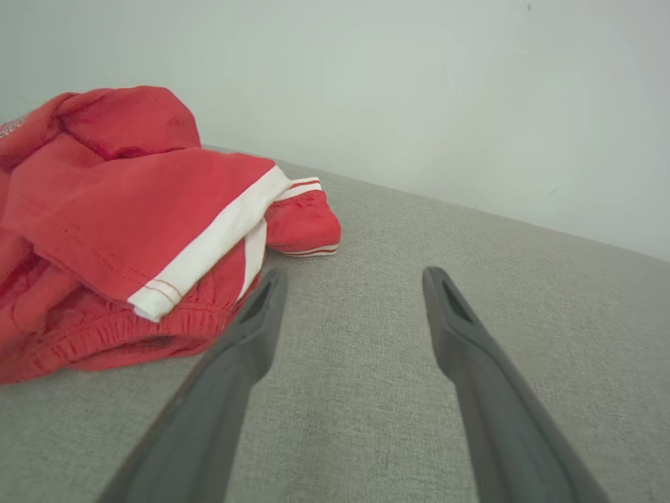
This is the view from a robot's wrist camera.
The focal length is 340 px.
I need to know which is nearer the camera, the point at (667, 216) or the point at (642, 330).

point at (642, 330)

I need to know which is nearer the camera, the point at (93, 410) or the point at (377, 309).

point at (93, 410)

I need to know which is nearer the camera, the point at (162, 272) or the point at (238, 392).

point at (238, 392)

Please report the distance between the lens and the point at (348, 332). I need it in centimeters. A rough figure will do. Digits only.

24

